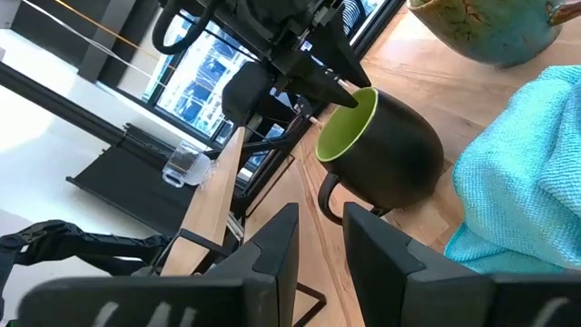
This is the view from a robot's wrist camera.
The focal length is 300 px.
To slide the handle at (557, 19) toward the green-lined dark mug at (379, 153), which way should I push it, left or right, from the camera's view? left
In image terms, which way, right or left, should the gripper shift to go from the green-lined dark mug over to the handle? right
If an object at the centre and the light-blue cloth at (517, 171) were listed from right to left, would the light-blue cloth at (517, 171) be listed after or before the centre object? before
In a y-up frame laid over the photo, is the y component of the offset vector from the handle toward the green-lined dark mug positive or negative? negative
